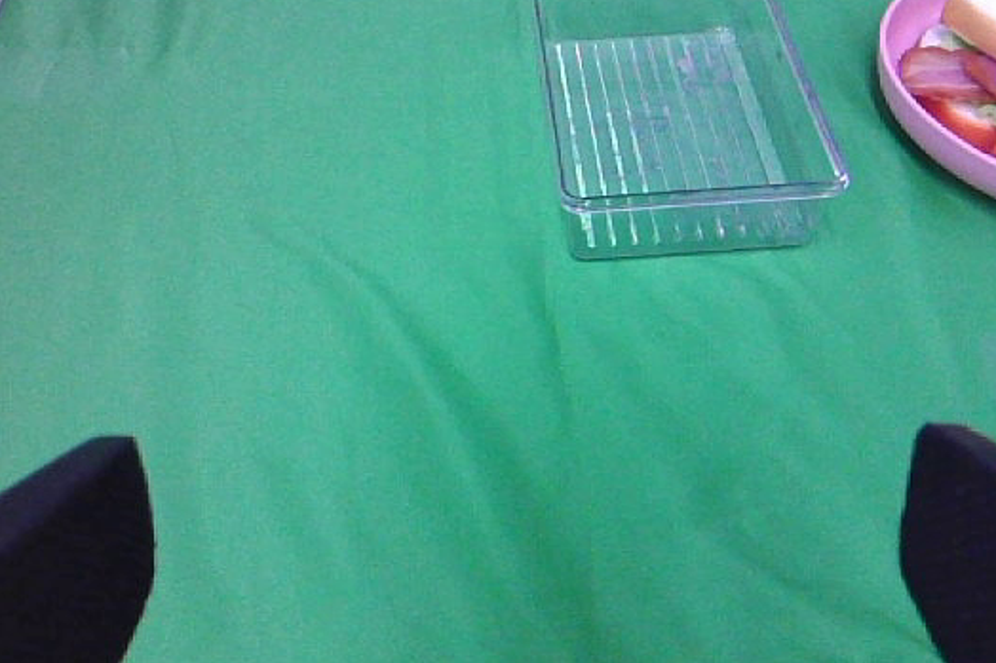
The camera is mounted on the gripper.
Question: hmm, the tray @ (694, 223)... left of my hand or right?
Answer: Right.

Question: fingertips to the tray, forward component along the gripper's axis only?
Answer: 0.330 metres.

